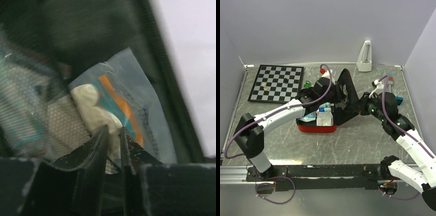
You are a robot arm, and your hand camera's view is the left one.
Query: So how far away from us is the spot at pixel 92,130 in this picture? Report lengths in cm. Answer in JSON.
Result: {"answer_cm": 15}
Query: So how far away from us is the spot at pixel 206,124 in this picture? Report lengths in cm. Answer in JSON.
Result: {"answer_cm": 58}
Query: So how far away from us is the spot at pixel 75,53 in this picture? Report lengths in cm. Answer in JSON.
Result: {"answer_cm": 12}
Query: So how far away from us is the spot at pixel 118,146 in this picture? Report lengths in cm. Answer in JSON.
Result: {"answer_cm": 14}
